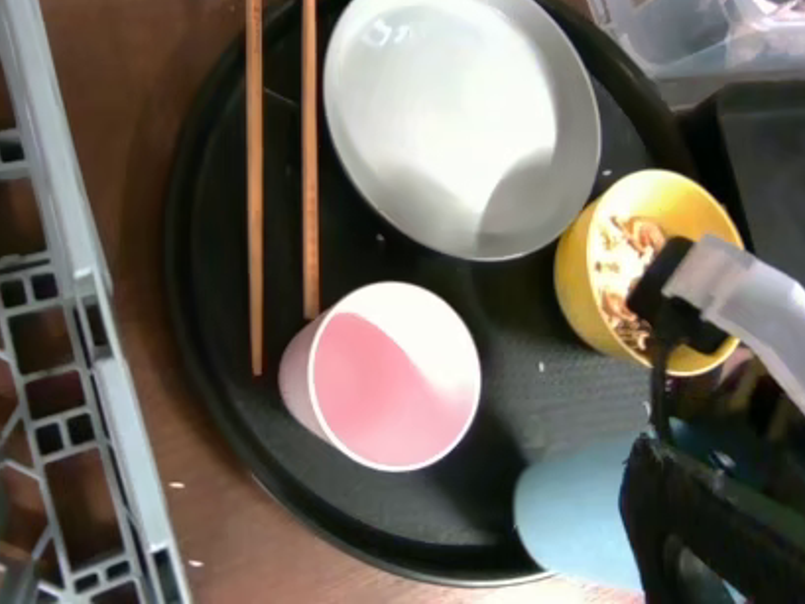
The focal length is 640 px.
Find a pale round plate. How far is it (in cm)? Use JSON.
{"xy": [461, 111], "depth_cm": 39.9}
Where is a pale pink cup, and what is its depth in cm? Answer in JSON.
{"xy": [378, 364], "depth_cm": 31.7}
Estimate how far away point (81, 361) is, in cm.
29.3
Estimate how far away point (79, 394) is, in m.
0.295
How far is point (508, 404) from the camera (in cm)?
37.2
